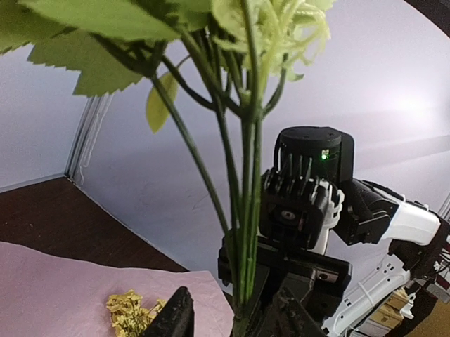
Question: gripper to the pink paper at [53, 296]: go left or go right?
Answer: From what I can see, left.

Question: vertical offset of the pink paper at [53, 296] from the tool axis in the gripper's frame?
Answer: The gripper should go 218mm down.

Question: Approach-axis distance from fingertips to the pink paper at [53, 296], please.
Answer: Still 111mm.

